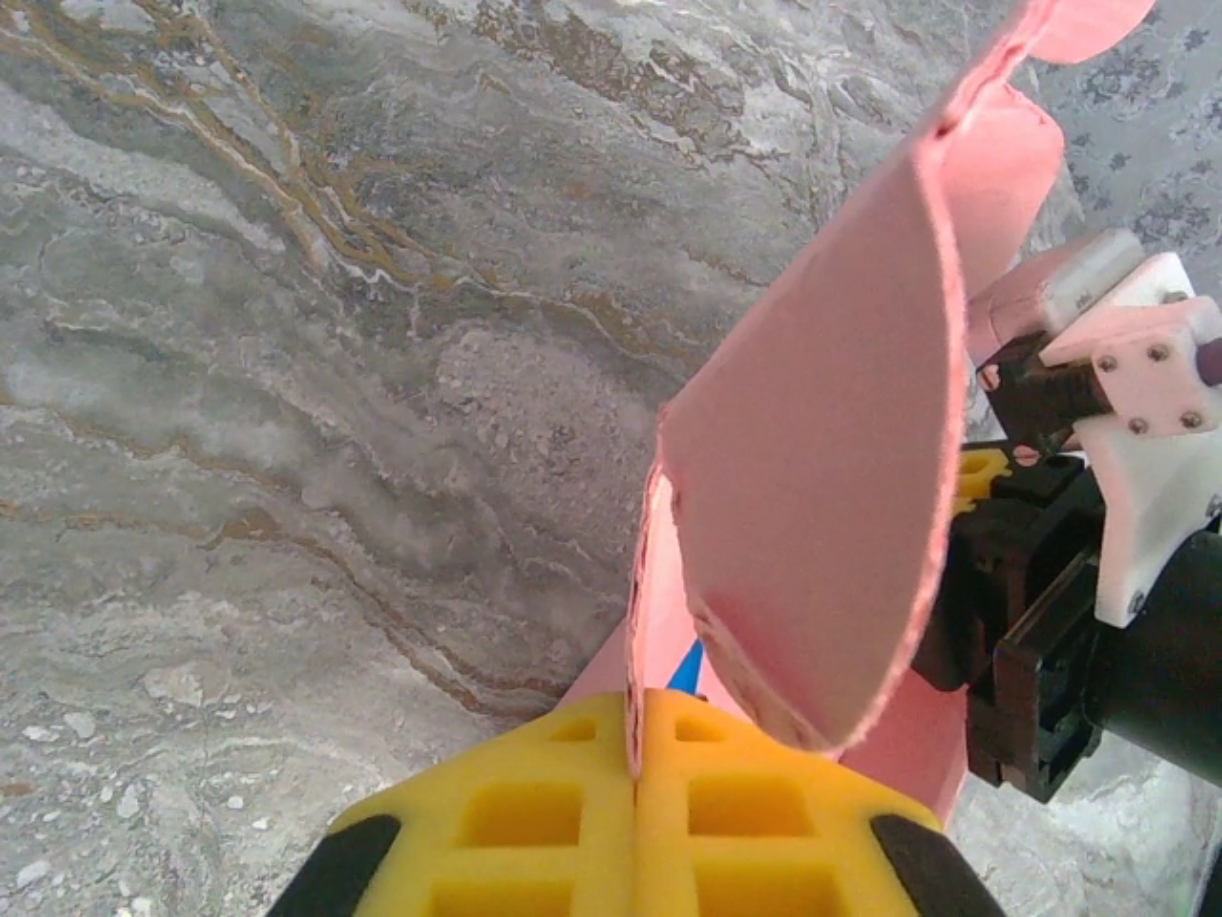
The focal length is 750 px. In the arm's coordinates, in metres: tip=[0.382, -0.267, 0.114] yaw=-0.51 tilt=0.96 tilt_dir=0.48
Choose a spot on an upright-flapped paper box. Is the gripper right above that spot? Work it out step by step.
Upright-flapped paper box: at (821, 478)
Going straight down, the gripper lands at: (364, 721)
Gap right in the image ≈ -0.014 m (measured in the arm's xy plane; from this camera angle, the point appears right of the landing spot)
Gap up in the image ≈ 0.022 m
Image right, in the arm's axes = (cos(yaw), sin(yaw)) = (cos(-0.51), sin(-0.51)) = (0.873, -0.488)
Image up, in the arm's axes = (-sin(yaw), cos(yaw)) = (0.488, 0.873)
Move = gap right × image right + gap up × image up = -0.014 × (0.873, -0.488) + 0.022 × (0.488, 0.873) = (-0.001, 0.026) m
Target = tip + move = (0.382, -0.267) + (-0.001, 0.026) = (0.381, -0.241) m
Length of the move = √((-0.001)² + 0.026²) = 0.026 m
Lined up (within 0.02 m)? 0.026 ≥ 0.02, so no
